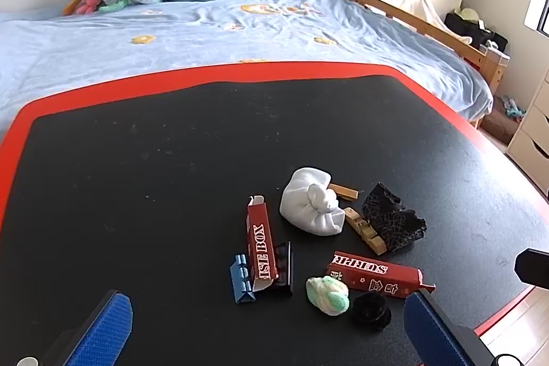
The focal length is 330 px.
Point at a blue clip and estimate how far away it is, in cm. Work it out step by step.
Position in the image: (238, 270)
Edge pixels: (237, 255), (245, 302)
Apparent size = sqrt((245 - 237)**2 + (302 - 255)**2) = 48 px
True size ~ 3.6 cm
Distance from the camera = focal length * true size / apparent size = 330 * 3.6 / 48 = 24.8 cm
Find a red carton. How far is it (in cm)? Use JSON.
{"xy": [360, 272], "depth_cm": 25.2}
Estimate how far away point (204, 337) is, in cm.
21.8
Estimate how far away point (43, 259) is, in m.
0.241
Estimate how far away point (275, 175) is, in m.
0.344
